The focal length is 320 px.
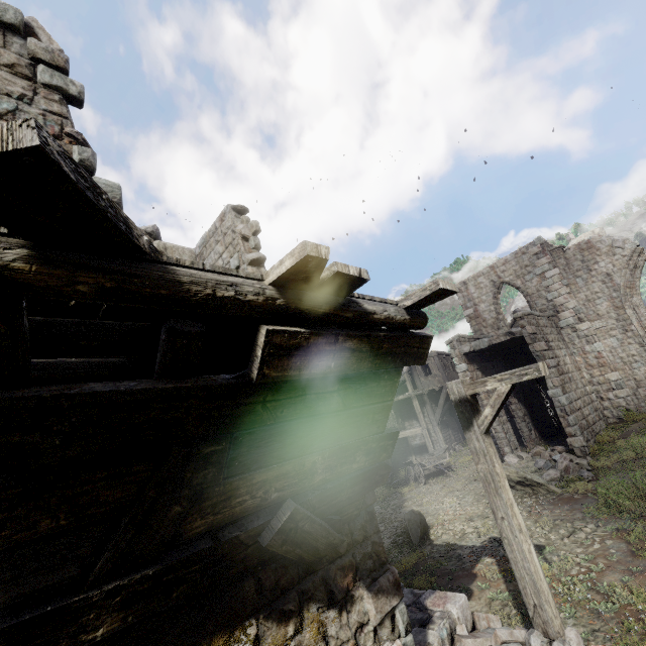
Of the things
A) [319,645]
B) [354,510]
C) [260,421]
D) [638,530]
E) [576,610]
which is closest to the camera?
[260,421]

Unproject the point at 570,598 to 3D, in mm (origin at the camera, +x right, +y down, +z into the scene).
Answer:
(4942, 5485, 6441)

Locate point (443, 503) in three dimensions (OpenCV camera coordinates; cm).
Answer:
(534, 798, 1430)

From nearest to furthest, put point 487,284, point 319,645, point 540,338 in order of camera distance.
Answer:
point 319,645, point 540,338, point 487,284

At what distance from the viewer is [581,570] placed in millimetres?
7266

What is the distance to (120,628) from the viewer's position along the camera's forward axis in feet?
8.05

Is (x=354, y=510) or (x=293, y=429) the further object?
(x=354, y=510)

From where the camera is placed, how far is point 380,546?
4855 mm

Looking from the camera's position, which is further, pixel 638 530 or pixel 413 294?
pixel 638 530

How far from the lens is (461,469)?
18.9 metres

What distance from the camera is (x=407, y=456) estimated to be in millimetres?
27266

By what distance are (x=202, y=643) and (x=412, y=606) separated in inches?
203

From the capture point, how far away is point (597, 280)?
17.5 m

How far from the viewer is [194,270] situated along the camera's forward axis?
2.30 metres

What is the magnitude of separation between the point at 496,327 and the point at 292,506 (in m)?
21.3

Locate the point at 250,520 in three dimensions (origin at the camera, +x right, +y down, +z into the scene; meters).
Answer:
(-0.71, 1.95, 3.19)

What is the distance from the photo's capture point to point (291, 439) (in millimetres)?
3352

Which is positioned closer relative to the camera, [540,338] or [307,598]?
[307,598]

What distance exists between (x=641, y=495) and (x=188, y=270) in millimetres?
13593

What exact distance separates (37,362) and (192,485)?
6.10ft

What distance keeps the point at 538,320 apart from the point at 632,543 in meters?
11.3

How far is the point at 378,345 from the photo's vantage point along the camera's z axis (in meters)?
3.77

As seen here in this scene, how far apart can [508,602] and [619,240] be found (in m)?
18.2
